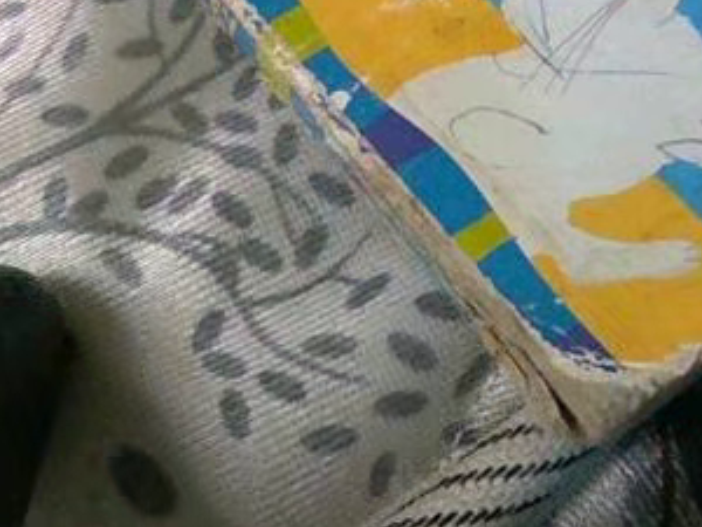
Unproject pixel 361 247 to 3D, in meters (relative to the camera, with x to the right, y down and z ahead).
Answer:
(0.001, -0.002, 0.096)

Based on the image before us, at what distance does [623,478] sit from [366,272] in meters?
0.031

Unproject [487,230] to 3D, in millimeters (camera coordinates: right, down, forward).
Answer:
(11, -3, 81)

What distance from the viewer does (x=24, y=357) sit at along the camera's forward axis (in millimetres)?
87

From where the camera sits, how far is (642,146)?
0.270 ft

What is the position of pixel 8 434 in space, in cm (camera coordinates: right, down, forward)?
(-3.0, 1.5, 8.2)

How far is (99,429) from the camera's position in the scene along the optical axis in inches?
3.76

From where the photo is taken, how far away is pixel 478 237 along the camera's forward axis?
0.268ft

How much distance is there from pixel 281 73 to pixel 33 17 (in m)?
0.037

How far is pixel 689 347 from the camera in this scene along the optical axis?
77 millimetres

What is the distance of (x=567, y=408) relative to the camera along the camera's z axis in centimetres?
8.0

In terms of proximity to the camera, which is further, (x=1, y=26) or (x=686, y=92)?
(x=1, y=26)

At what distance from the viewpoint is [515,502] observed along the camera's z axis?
0.276ft

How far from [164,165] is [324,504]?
0.041 metres

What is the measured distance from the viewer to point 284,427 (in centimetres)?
9.3

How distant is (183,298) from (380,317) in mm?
20

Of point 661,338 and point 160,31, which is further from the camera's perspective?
point 160,31

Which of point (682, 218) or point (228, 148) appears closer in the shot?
point (682, 218)

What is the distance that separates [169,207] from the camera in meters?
0.101

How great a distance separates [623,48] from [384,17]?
2.2 centimetres
